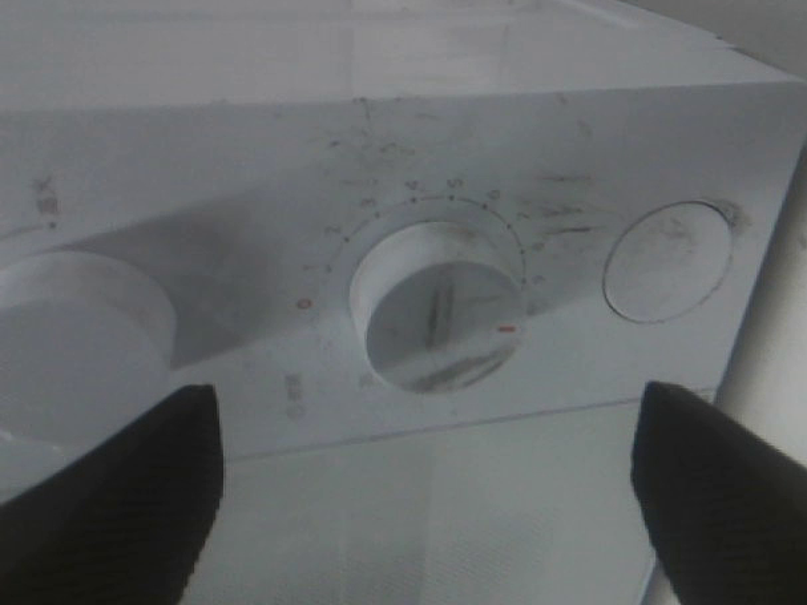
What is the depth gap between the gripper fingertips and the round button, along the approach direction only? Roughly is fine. Around 0.05 m.
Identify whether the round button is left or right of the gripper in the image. Right.
